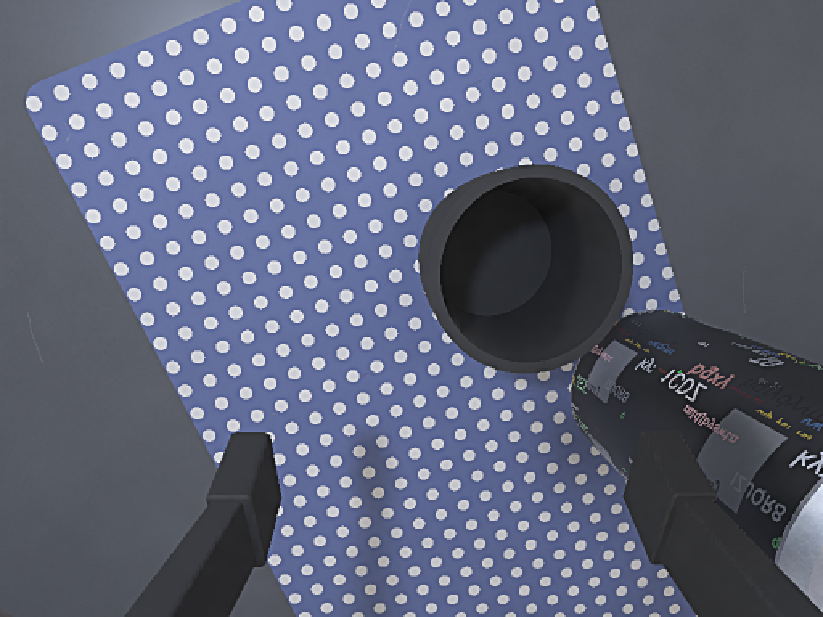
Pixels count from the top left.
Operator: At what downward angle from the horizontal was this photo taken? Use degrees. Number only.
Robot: 77
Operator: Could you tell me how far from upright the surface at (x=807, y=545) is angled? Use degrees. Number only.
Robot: 45
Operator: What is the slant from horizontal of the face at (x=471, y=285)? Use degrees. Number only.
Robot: 0
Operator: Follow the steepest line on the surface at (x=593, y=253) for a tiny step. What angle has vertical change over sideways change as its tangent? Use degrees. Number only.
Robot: 88
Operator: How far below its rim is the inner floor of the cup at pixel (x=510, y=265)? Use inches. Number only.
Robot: 2.0
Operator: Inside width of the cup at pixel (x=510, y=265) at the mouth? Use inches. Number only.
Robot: 2.1
